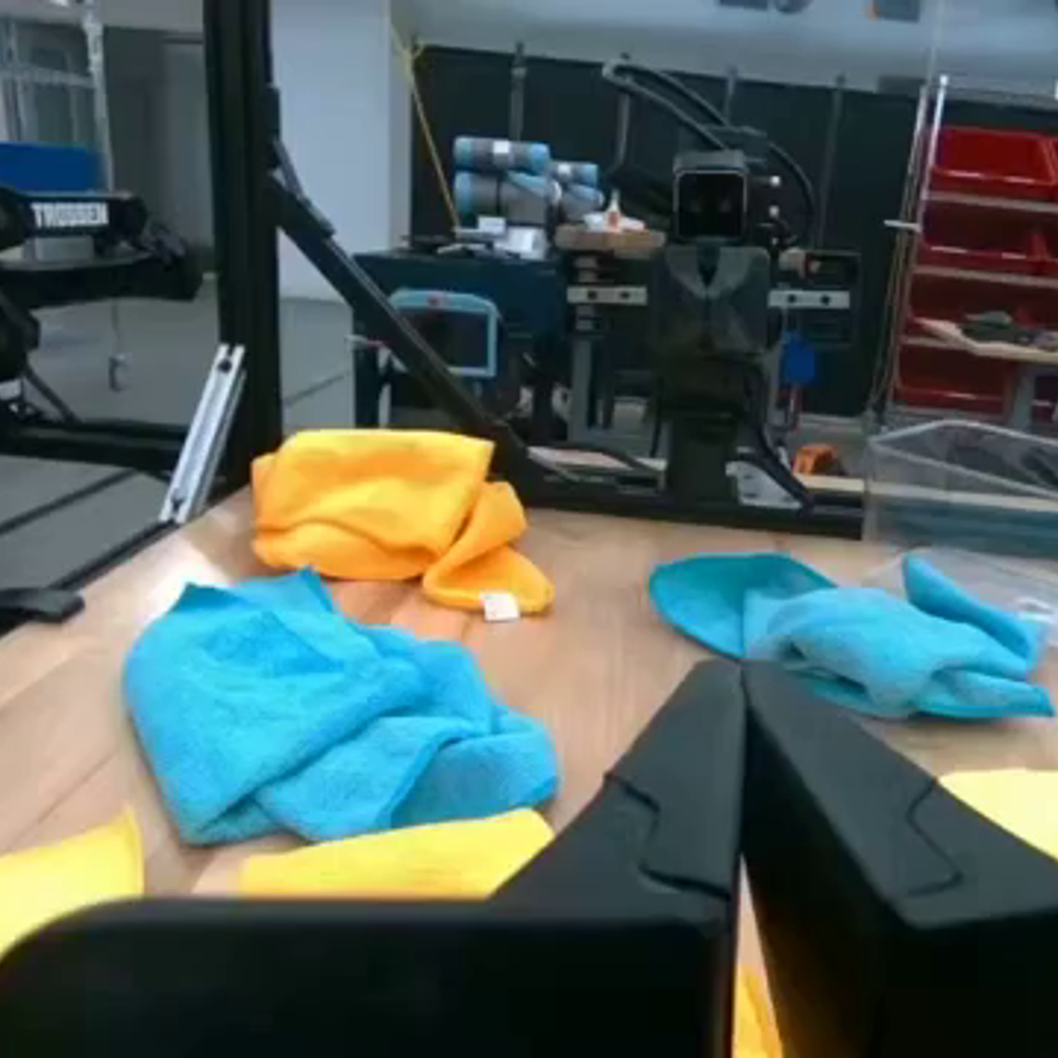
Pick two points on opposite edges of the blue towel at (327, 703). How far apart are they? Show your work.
Actual span ≈ 14.5 cm
Endpoints: (136, 728), (482, 683)
Apparent span = √((482 - 136)² + (728 - 683)²) = 349 px
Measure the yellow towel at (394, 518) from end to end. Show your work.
Actual span ≈ 17.0 cm
Endpoints: (257, 511), (524, 525)
Apparent span = √((524 - 257)² + (525 - 511)²) = 267 px
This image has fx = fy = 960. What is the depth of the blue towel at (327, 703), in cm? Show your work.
Depth = focal length · actual span / apparent span = 960 · 14.5 / 349 = 39.9 cm
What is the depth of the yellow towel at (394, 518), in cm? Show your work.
Depth = focal length · actual span / apparent span = 960 · 17.0 / 267 = 61.1 cm
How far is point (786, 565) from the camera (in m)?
0.61
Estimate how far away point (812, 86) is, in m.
3.79
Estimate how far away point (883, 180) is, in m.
3.84
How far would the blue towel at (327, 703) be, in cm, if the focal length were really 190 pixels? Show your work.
Depth = focal length · actual span / apparent span = 190 · 14.5 / 349 = 7.9 cm
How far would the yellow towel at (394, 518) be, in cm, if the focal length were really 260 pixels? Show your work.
Depth = focal length · actual span / apparent span = 260 · 17.0 / 267 = 16.6 cm
